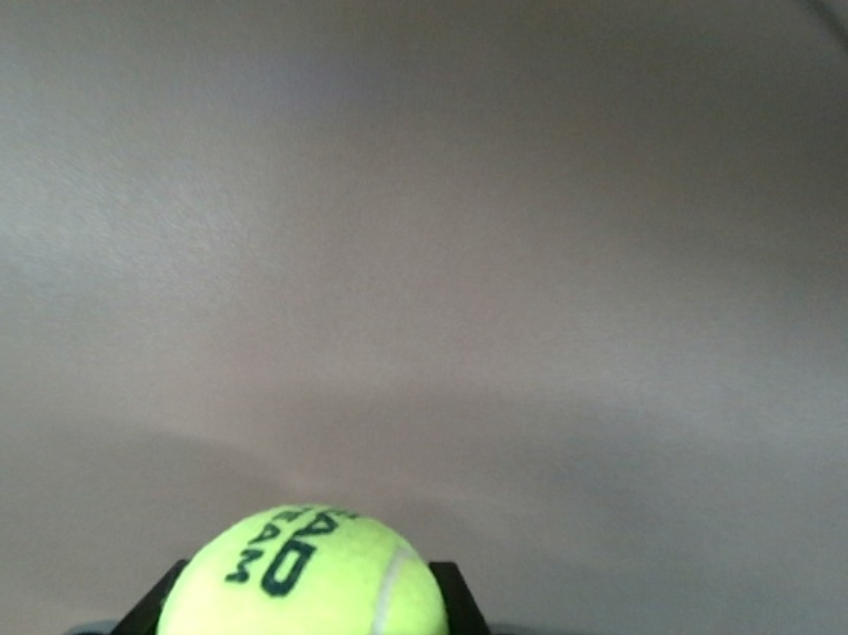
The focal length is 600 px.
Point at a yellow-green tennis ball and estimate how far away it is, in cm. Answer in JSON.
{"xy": [302, 629], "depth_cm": 10.4}
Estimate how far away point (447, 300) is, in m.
0.195
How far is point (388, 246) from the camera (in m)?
0.193
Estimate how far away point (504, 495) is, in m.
0.200
